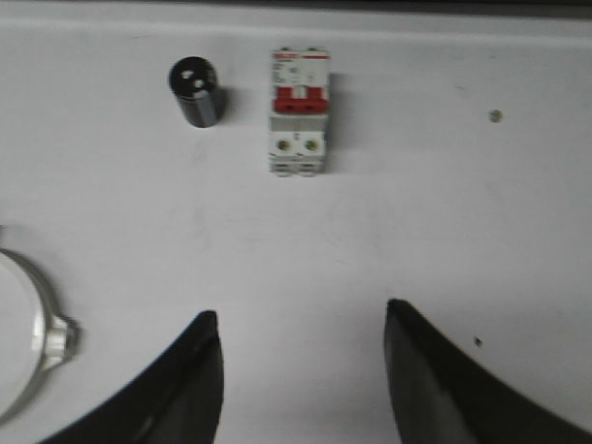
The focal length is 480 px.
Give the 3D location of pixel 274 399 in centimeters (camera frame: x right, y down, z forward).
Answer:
(-1.4, 11.3, 30.8)

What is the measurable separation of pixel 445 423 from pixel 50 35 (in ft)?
1.266

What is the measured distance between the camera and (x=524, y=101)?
0.361 metres

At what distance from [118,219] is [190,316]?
8.3cm

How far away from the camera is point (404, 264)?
1.081ft

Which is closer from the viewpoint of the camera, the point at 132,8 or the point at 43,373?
the point at 43,373

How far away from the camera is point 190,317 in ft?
1.040

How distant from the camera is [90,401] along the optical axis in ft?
0.996

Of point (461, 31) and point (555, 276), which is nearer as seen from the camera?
point (555, 276)

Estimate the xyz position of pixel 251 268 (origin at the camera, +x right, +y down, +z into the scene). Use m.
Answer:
(-0.030, 0.031, 0.326)

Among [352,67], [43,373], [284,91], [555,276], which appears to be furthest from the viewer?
[352,67]

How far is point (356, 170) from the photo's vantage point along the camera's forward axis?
13.54 inches

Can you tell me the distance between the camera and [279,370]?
31.2 centimetres

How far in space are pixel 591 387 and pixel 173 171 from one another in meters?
0.316

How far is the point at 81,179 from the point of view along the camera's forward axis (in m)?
0.333

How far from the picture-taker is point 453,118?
0.356 m

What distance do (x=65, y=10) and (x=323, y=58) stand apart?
21.2 cm

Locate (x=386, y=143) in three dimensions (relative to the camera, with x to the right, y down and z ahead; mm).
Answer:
(67, -57, 349)

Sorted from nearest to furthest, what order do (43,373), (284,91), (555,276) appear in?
1. (284,91)
2. (43,373)
3. (555,276)

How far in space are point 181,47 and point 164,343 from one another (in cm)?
21.3

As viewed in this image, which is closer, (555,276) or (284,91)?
(284,91)

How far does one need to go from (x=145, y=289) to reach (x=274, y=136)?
13.3 centimetres

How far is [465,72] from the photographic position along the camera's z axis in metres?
0.365
